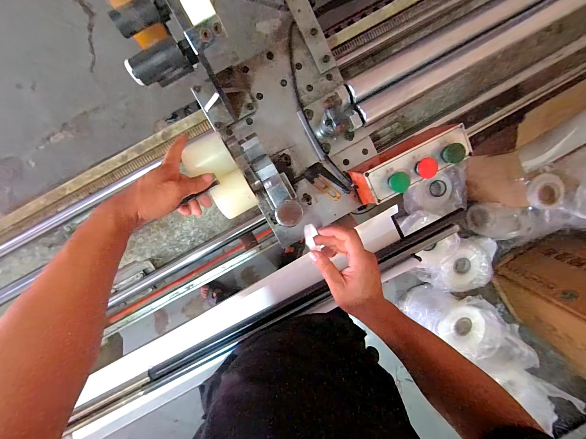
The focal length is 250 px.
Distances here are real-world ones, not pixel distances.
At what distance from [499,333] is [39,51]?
260.8cm

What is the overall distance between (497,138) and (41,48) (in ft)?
7.354

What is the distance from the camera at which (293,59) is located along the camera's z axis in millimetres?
540

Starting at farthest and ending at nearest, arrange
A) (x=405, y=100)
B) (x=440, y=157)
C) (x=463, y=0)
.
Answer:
(x=463, y=0), (x=440, y=157), (x=405, y=100)

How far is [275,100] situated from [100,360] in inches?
32.86

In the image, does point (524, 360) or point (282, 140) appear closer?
point (282, 140)

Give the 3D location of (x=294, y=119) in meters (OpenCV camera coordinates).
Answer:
(0.002, -0.225, 0.557)

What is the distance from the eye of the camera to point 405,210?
4.797ft

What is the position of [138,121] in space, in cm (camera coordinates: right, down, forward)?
(-79.4, -50.7, 128.0)

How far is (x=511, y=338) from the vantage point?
1294 mm

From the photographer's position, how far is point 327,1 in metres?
0.536

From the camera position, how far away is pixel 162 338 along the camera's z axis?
24.83 inches

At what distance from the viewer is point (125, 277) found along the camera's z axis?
2.153 feet

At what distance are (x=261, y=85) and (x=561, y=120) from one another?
4.338 feet

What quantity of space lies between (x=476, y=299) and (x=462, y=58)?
1.202 metres

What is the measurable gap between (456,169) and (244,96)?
1419mm

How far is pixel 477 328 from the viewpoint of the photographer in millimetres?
1265

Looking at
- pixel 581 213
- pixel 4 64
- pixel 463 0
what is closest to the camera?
pixel 463 0

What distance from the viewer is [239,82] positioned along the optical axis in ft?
1.731

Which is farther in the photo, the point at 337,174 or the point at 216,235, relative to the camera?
the point at 216,235

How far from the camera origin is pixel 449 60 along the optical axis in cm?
43.0

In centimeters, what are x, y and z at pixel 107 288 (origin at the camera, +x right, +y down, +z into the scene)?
(-22.8, 8.5, 30.7)

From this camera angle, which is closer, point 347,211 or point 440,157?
point 440,157
